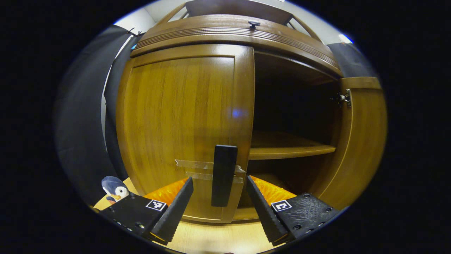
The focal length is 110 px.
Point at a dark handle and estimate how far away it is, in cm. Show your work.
Location: (226, 152)
Edge pixels: (212, 175), (233, 177)
Apparent span = √((233 − 212)² + (177 − 175)²) = 21 px
Actual span ≈ 3.0 cm
Depth = focal length × actual span ÷ apparent span = 110 × 3.0 ÷ 21 = 15.7 cm
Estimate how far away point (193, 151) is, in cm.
18.3
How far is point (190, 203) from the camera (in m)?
0.21
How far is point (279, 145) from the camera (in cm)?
21.7
